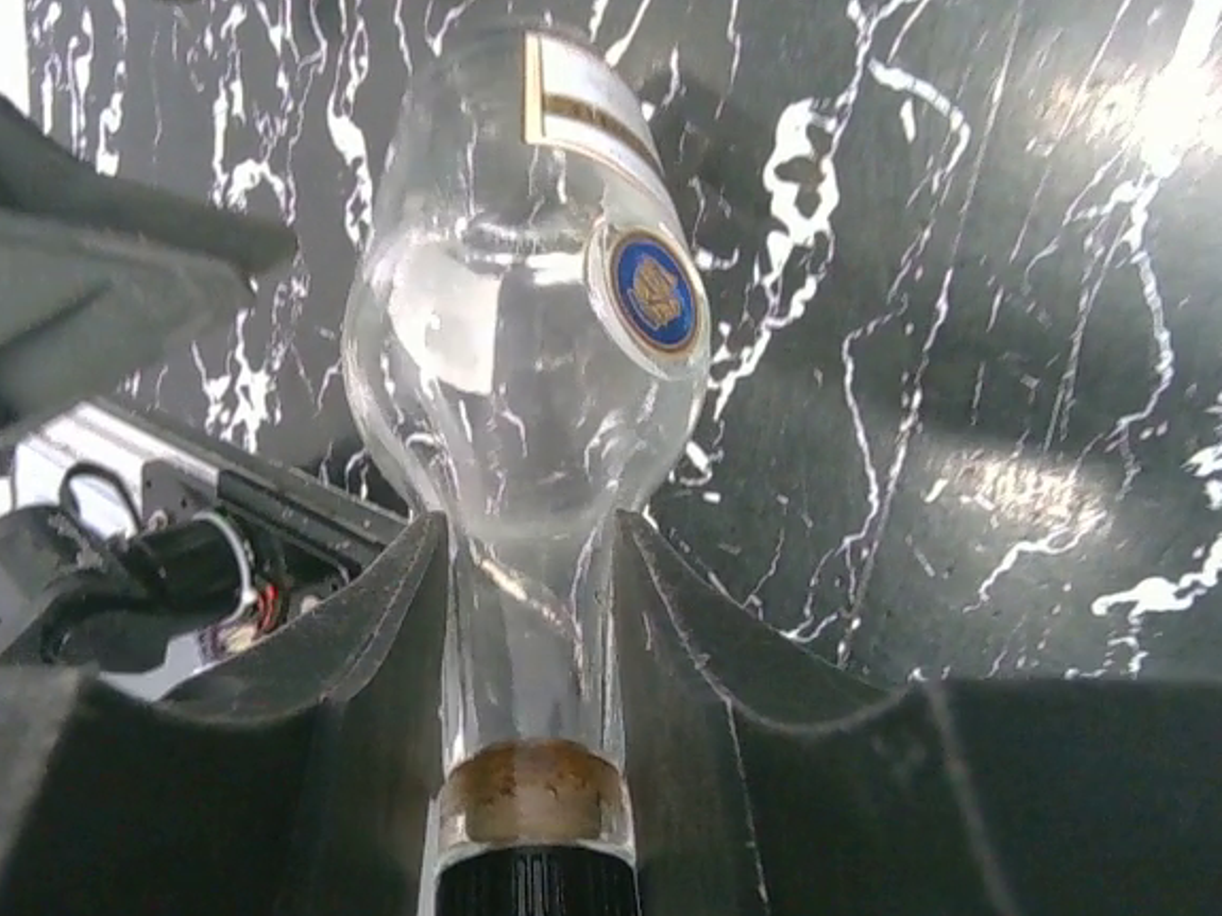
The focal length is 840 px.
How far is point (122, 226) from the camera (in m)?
0.302
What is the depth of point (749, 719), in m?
0.061
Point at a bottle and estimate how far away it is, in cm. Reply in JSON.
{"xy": [525, 321], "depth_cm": 16.4}
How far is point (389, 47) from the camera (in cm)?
36.5
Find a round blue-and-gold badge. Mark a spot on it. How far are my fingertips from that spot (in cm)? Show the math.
Where the fingertips would meet: at (534, 536), depth ≈ 14.9 cm
Round blue-and-gold badge: at (649, 304), depth ≈ 17.4 cm
Forward = object depth - fingertip depth = 17.4 - 14.9 = 2.5 cm
Right of the fingertips ≈ 2.4 cm
Down from the fingertips ≈ -4.5 cm
Total distance = sqrt(forward^2 + right^2 + down^2) = sqrt(2.5^2 + 2.4^2 + (-4.5)^2) = 5.7 cm
